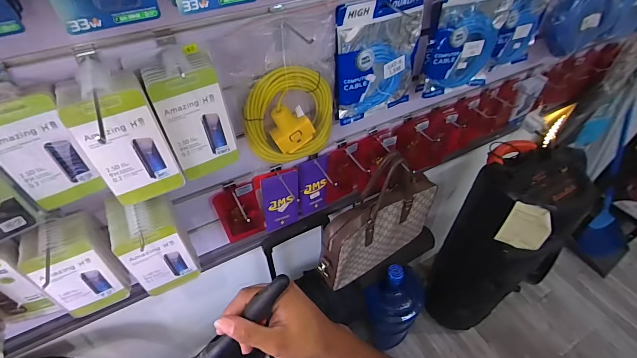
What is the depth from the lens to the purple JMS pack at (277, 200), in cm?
77.3
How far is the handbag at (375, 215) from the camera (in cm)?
90.8
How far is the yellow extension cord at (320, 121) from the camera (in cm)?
61.9
